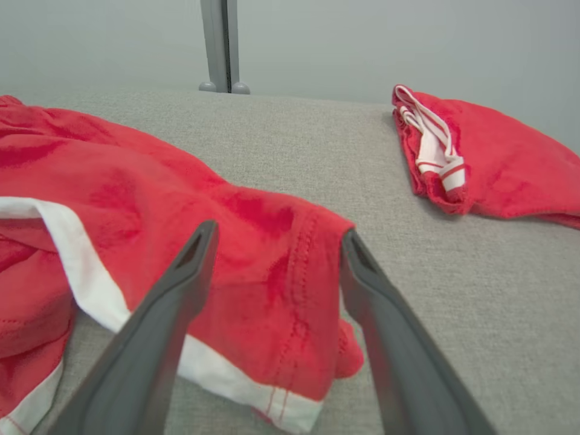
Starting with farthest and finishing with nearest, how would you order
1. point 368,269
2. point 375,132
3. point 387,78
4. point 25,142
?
point 387,78 → point 375,132 → point 25,142 → point 368,269

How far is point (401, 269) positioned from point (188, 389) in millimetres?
146

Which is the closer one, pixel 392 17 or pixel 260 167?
pixel 260 167

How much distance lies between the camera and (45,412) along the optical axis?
130 millimetres

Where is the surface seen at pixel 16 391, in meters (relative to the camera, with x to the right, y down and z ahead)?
(-0.123, 0.078, 0.123)

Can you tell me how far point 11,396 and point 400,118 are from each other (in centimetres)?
36.8

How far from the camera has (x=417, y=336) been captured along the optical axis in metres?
0.070

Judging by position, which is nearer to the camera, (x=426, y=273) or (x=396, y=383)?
(x=396, y=383)

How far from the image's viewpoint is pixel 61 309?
0.142 meters

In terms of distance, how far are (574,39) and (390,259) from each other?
2.204ft

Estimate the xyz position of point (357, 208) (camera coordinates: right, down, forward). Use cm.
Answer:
(5.2, -0.8, 23.3)

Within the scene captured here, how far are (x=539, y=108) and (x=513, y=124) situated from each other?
46.3 centimetres

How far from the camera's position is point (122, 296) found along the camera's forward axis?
0.134 m

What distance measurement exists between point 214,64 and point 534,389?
667mm

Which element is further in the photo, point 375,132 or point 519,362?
point 375,132

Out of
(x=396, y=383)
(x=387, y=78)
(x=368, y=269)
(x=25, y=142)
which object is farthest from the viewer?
(x=387, y=78)

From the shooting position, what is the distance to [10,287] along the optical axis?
133 millimetres

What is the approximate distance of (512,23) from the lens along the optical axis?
524 mm

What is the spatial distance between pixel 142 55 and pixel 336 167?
55.2 cm

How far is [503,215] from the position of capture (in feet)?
0.781

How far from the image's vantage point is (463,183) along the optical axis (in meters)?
0.216

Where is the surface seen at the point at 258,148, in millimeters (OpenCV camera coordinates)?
(-29, -65, 274)

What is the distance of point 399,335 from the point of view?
0.071 metres
